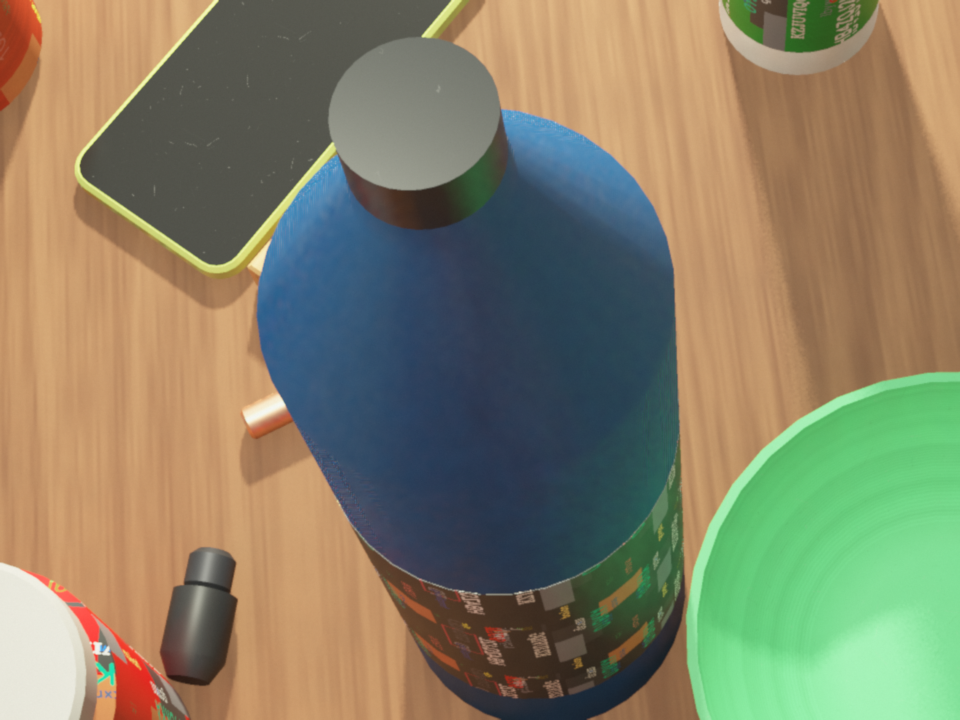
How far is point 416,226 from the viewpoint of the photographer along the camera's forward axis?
0.359 metres

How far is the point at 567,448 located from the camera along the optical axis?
0.405 meters

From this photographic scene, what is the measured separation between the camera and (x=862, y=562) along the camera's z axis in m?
0.627

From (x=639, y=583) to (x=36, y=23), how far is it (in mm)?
332

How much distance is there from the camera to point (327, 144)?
69.6 cm

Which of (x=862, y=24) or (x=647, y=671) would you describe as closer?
(x=647, y=671)

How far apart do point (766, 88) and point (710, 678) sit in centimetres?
21.6

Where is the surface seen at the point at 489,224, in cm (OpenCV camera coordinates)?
(0.2, -2.5, 36.7)

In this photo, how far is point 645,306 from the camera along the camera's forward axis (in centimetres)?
40.8

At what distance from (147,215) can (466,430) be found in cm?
32.3

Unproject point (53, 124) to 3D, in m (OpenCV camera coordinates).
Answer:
(-0.151, -0.084, 0.720)

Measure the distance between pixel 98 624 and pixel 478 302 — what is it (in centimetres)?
21.3

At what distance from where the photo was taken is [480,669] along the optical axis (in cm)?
56.0

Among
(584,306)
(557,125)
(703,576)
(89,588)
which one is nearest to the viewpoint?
(584,306)

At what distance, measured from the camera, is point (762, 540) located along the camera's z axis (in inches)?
24.23

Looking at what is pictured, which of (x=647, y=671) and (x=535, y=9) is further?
(x=535, y=9)

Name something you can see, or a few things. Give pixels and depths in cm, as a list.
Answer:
- plug (200, 619): 62.5 cm

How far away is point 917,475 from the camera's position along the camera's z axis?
0.627m
